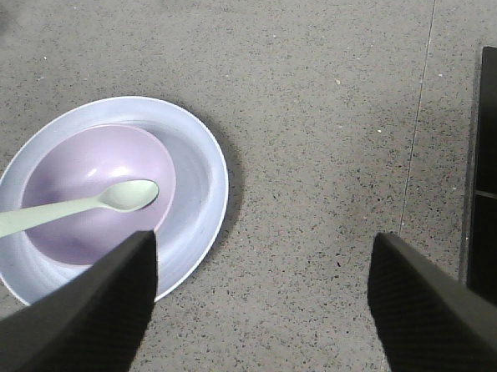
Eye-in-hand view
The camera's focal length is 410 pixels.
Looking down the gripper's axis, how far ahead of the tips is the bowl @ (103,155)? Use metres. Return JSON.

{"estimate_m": 0.284}

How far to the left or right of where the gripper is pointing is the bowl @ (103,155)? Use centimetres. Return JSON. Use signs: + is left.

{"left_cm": 15.9}

